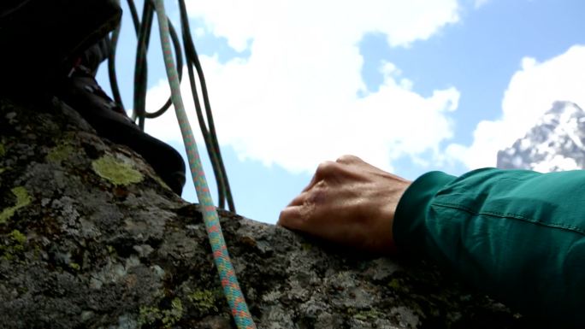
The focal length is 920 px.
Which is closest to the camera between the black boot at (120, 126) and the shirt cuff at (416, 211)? shirt cuff
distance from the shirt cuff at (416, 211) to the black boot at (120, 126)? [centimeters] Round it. 47
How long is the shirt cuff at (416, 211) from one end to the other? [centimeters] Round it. 9
